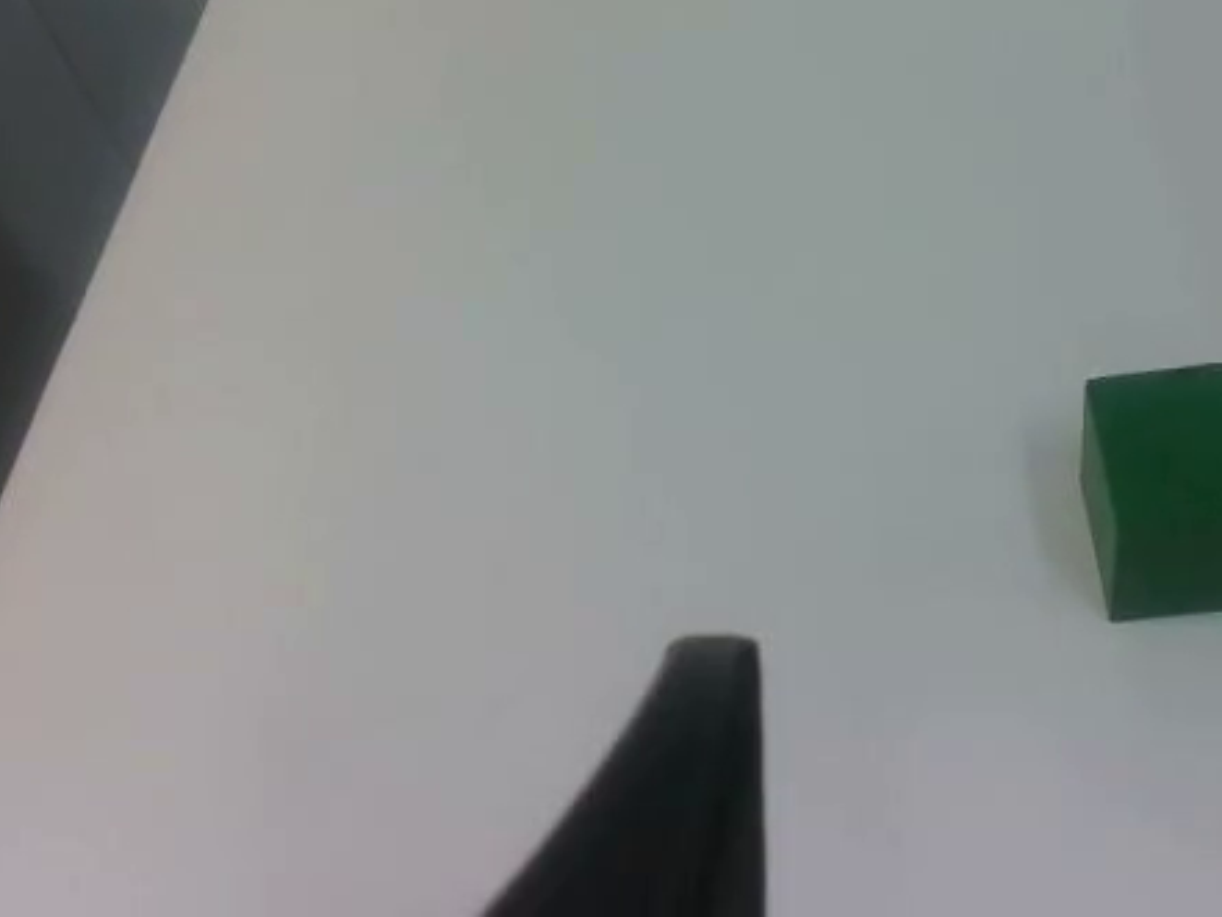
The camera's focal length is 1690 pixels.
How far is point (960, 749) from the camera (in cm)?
45.0
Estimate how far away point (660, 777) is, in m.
0.10
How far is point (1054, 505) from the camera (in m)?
0.50
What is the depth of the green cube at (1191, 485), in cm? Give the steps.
Physical span ≈ 6.6 cm
Edges: (1178, 370), (1206, 612)
Span in pixels = √((1206 - 1178)² + (612 - 370)²) = 244 px
Depth = focal length × physical span / span in pixels = 1690 × 6.6 / 244 = 45.7 cm
